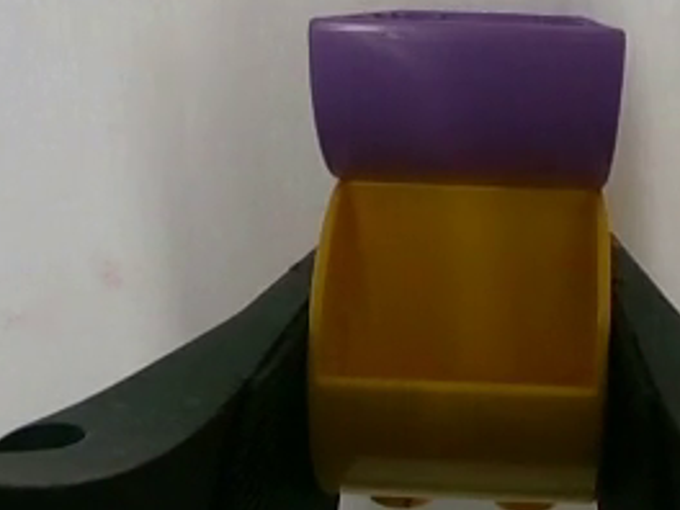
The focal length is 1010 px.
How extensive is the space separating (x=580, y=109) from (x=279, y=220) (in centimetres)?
8.9

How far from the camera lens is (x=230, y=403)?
9.0 centimetres

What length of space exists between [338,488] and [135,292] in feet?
0.297

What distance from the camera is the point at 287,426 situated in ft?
0.342

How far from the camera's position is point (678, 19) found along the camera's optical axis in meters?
0.159

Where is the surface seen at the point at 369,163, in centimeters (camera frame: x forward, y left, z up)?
(11.5, -0.4, 1.0)

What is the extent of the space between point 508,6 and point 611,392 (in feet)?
0.276

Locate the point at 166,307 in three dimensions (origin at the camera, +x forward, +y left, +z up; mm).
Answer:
(198, 31, -9)

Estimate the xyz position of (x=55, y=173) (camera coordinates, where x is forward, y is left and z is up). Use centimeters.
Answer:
(19.8, 5.2, 1.6)

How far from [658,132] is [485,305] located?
66mm

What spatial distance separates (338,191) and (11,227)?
10.6 centimetres

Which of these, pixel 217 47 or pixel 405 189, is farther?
pixel 217 47

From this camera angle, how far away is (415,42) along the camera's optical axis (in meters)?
0.104

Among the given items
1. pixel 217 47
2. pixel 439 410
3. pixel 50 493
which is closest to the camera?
pixel 50 493

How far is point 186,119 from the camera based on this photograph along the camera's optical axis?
188mm

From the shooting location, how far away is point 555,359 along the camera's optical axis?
114mm

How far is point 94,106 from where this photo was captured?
0.192 metres

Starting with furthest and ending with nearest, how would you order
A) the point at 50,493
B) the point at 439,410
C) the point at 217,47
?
the point at 217,47, the point at 439,410, the point at 50,493

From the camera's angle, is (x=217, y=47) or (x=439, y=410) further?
(x=217, y=47)

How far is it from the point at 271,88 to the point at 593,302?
87 mm

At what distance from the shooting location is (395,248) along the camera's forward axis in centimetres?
11.7

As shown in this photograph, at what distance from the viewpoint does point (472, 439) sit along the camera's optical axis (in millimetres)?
113
